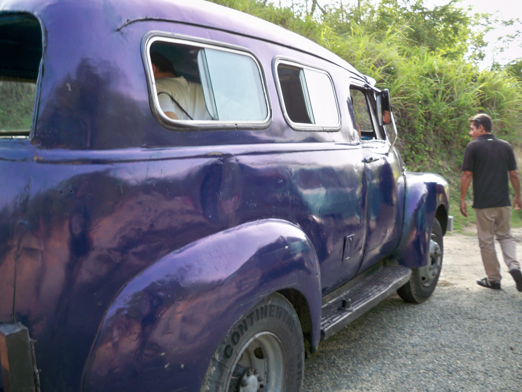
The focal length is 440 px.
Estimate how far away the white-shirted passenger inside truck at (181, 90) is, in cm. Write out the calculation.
Edge pixels: (151, 51), (210, 119)
Real size ≈ 42.4 cm
Size in pixels = √((210 - 151)² + (119 - 51)²) = 90 px
Depth = focal length · real size / size in pixels = 440 · 42.4 / 90 = 207.3 cm
